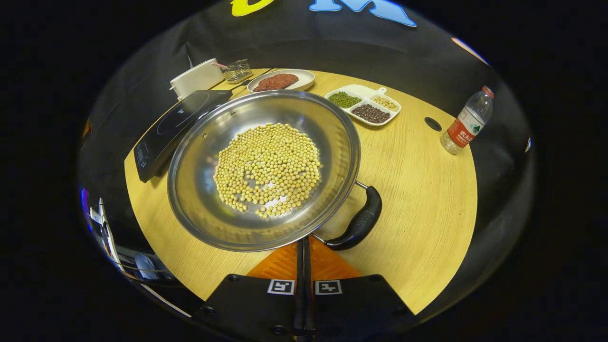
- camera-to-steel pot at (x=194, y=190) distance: 6.9 inches
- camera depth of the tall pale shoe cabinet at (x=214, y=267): not in this picture
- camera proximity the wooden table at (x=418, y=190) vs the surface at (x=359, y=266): the surface at (x=359, y=266)
